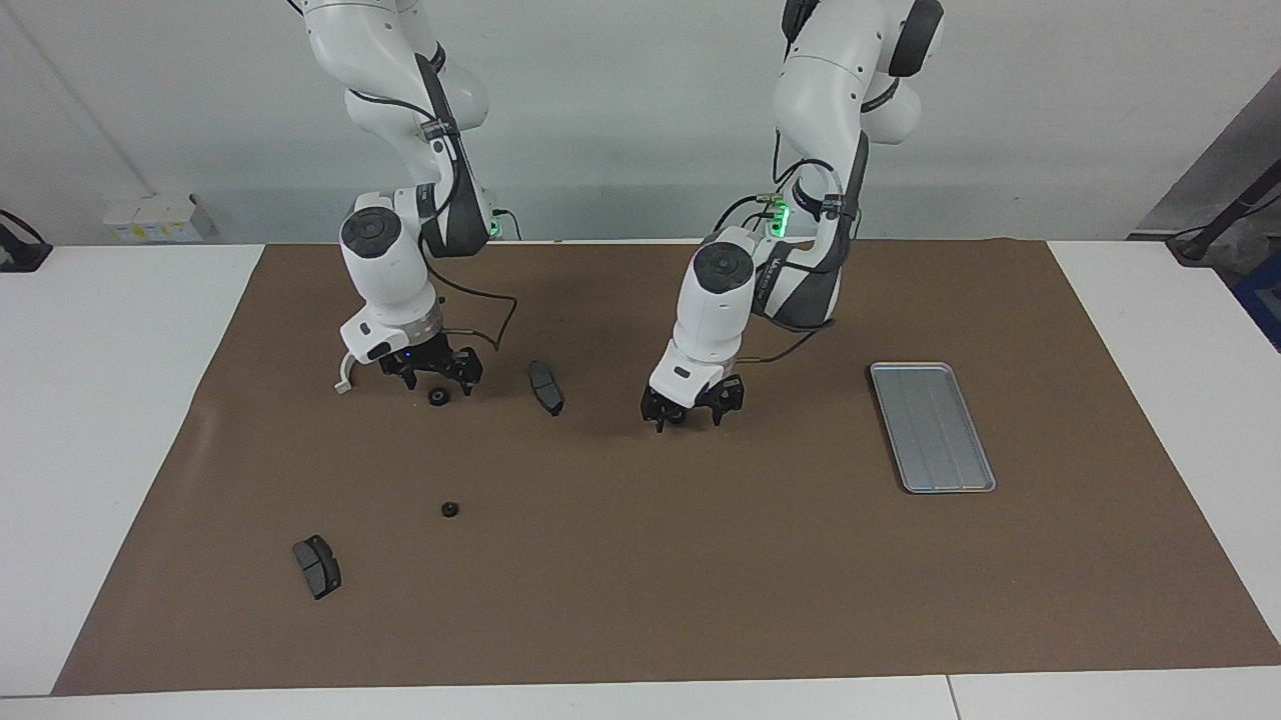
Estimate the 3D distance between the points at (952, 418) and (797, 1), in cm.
68.1
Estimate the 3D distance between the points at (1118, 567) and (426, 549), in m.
0.991
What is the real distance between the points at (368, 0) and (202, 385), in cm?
68.3
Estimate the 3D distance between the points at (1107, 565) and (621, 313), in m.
0.842
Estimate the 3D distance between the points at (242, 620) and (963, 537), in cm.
100.6
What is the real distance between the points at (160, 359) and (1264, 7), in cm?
260.9
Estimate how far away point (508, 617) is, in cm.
82.3
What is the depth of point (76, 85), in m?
1.550
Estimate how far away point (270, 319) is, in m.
1.112
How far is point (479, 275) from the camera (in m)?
1.189
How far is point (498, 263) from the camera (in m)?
1.209
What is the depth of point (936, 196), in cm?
199.9
